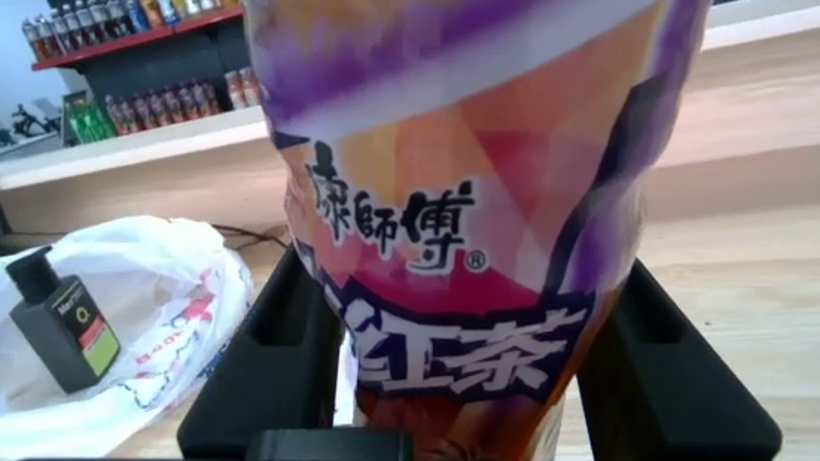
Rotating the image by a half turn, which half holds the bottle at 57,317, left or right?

right

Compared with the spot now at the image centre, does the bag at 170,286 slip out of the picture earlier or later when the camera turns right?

earlier

